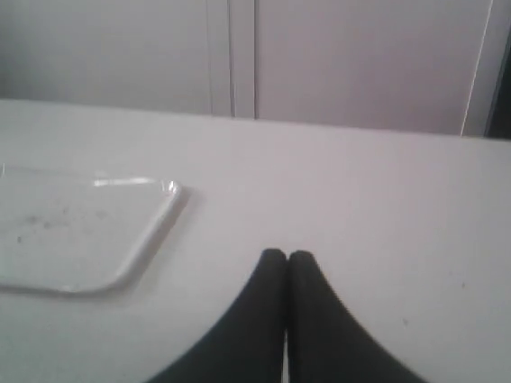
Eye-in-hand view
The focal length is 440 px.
Operator: How far must the fingertips go to be at the tray at pixel (82, 225)? Answer in millimetres. Answer in JSON.
Robot: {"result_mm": 407}
